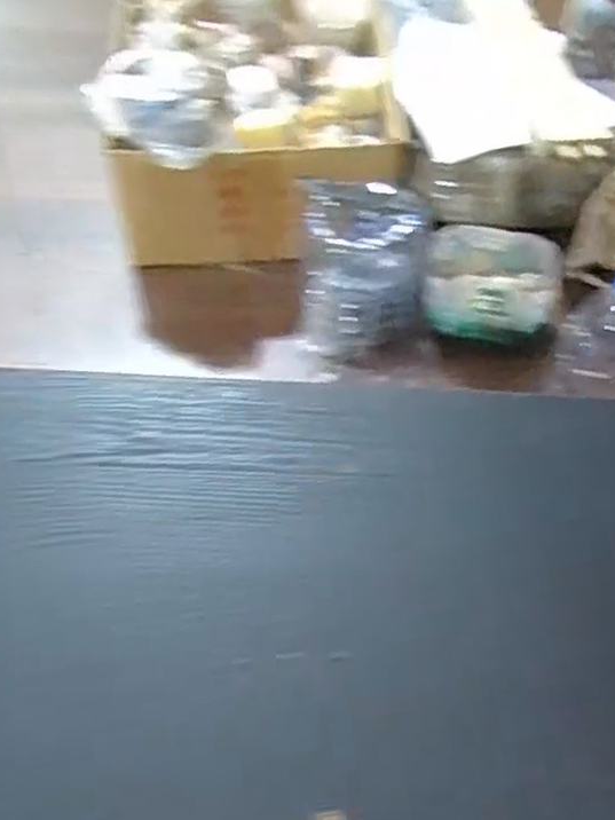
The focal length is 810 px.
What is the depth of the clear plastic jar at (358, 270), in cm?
65.7
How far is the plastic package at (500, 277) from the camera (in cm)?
66.5
